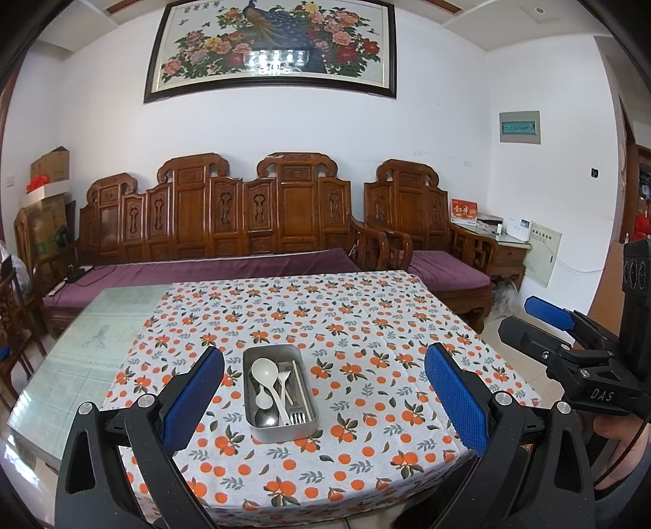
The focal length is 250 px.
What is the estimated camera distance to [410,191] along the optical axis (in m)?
1.68

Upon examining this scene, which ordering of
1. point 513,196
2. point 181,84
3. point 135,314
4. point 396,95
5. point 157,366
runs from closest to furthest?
point 157,366, point 135,314, point 181,84, point 396,95, point 513,196

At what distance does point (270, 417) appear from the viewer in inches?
15.60

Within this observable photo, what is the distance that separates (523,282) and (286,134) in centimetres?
211.9

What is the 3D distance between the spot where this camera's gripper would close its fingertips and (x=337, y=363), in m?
0.46

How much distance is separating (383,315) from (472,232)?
4.122ft

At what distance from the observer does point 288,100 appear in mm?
1352

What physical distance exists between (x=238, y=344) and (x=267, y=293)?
288 mm

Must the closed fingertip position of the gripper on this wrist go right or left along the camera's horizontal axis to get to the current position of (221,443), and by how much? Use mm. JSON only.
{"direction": "left", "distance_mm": 179}

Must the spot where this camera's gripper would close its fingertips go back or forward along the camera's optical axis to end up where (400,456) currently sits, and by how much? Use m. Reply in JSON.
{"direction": "forward", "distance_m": 0.200}

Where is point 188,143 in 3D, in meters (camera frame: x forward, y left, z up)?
(1.321, 0.912, 0.893)

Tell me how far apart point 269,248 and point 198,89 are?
1.25 m

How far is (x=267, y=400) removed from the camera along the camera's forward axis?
1.359 ft

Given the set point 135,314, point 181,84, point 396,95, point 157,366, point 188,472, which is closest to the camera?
point 188,472

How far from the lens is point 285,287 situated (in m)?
0.90

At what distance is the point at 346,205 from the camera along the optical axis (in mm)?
1621

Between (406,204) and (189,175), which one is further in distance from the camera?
(406,204)

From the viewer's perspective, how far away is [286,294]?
85.5 cm

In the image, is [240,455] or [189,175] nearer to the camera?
[240,455]

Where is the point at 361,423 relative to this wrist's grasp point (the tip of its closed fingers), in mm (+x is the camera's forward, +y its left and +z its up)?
(272, -67, -236)

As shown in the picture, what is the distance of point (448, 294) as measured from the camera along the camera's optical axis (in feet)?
4.04

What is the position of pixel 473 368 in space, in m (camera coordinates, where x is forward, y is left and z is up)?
(0.518, -0.373, -0.230)

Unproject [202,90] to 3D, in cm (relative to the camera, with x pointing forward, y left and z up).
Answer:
(117.6, 81.8, 124.5)

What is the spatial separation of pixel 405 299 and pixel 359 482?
2.118 feet

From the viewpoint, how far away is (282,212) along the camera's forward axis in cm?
155.2

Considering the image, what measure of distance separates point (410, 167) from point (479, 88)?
1217 mm

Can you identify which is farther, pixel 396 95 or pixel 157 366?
pixel 396 95
